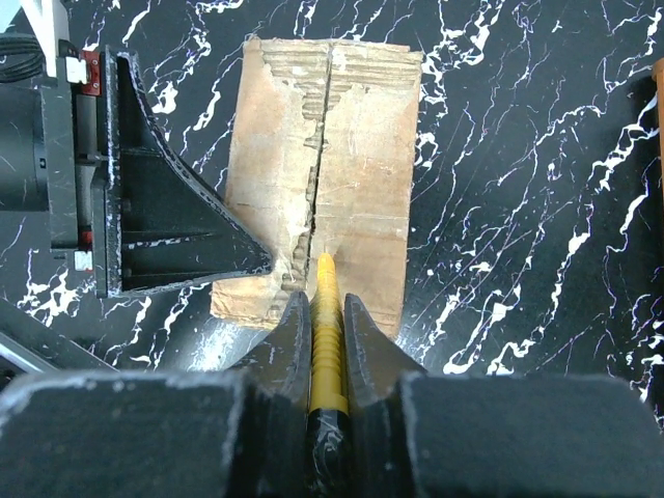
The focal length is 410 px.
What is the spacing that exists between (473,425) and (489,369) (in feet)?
1.378

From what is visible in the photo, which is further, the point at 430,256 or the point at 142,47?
the point at 142,47

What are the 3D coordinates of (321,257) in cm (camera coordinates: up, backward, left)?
(-0.2, -19.0, 0.7)

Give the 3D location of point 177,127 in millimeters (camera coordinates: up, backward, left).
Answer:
(147, -469, 184)

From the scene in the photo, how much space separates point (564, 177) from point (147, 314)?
0.475 metres

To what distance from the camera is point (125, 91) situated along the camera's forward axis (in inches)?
6.29

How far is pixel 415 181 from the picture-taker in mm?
441

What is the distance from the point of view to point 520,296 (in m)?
0.418

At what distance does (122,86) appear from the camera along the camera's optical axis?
0.159 m

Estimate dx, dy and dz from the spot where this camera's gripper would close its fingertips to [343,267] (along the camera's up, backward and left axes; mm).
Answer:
(12, -62, -6)

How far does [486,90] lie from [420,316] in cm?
26.0

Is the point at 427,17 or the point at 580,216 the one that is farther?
the point at 427,17

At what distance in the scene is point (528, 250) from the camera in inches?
16.67

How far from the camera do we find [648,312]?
0.407m

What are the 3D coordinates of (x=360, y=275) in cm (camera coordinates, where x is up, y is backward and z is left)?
(-1.1, -21.2, -1.3)

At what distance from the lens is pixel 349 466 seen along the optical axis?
0.082 meters

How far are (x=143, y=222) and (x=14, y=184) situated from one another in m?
0.053

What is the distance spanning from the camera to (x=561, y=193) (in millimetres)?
428

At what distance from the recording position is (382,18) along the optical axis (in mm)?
468

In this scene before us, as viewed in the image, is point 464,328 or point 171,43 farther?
point 171,43

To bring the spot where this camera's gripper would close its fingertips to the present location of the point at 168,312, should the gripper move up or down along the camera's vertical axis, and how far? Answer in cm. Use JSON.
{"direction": "down", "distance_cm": 4.6}

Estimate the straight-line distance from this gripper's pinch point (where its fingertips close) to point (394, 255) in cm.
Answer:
7.6

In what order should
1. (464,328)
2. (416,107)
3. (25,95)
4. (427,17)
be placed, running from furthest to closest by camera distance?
(427,17)
(464,328)
(416,107)
(25,95)

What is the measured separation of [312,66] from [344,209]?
8.6cm

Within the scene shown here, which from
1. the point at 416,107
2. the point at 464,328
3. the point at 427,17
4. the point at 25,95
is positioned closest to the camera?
the point at 25,95

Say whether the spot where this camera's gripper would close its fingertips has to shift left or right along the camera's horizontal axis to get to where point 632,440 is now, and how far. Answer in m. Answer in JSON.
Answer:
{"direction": "right", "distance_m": 0.024}

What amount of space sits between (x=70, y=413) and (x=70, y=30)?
0.626 m
